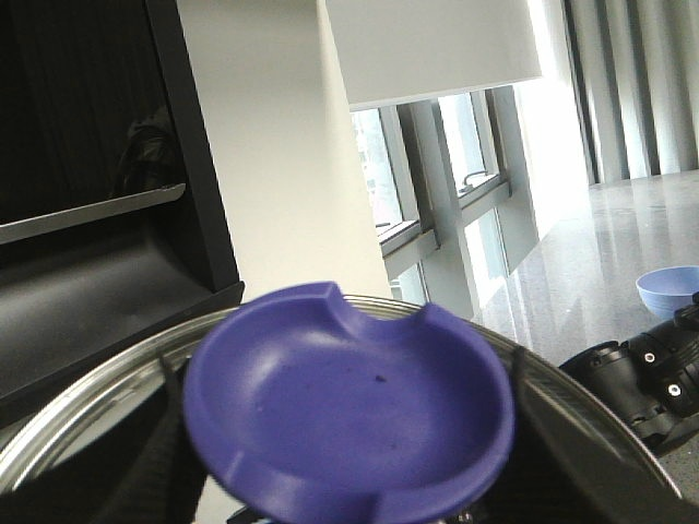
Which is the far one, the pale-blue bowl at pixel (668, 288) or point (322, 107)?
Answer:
Farther: the pale-blue bowl at pixel (668, 288)
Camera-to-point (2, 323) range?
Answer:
It's 15.0 in away.
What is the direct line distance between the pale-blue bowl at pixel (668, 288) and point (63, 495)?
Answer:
~42.0 in
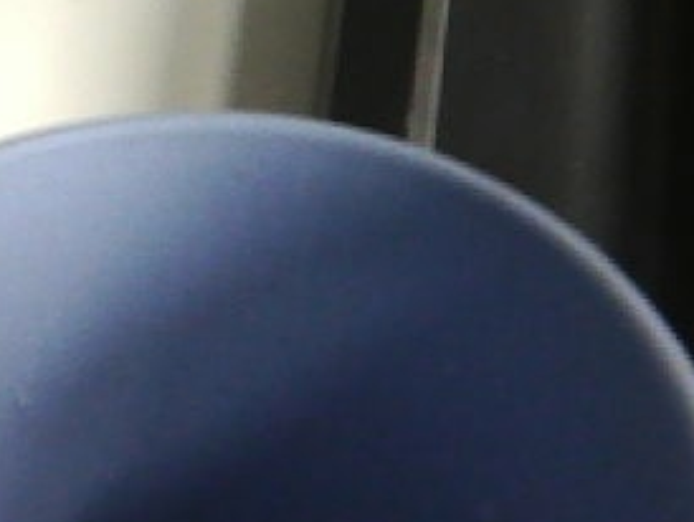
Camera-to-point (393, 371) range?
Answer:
It's 4.4 in away.
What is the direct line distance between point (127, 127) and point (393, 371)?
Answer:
~1.3 in
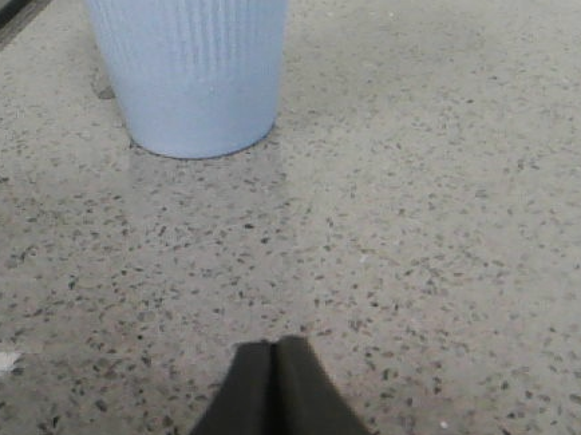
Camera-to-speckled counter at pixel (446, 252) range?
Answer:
It's 7.6 in away.
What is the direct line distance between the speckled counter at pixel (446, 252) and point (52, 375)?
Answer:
~4.4 in
